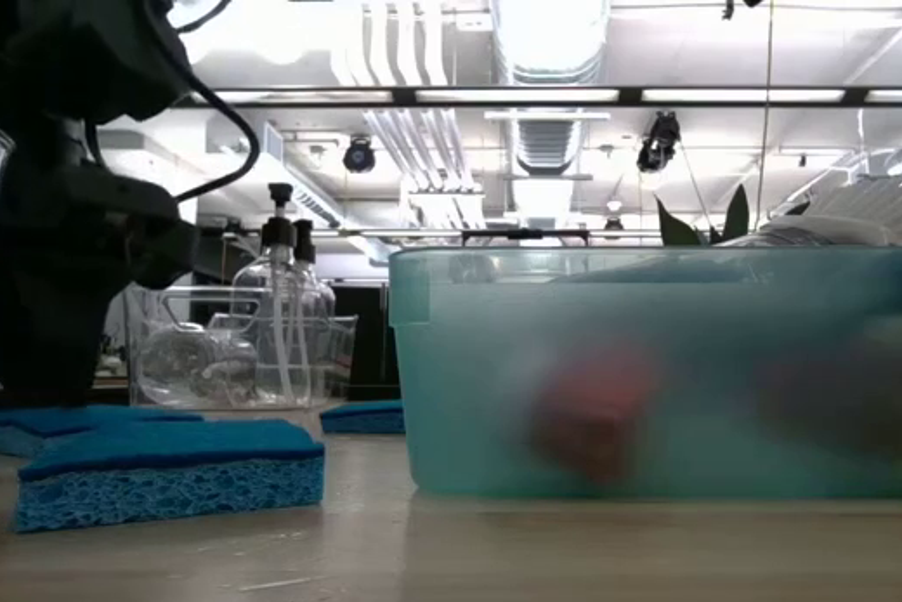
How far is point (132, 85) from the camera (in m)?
0.301
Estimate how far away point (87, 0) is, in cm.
27.6
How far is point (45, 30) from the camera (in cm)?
28.3
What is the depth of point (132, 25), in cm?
29.7
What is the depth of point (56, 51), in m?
0.284
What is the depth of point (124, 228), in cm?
33.0
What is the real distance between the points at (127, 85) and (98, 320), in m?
0.125
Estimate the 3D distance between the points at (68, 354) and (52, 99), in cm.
13.6
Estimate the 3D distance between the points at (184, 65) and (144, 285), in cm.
14.9
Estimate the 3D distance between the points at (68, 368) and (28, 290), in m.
0.042
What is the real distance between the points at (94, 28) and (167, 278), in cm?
15.6
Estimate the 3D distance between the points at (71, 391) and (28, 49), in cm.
17.5
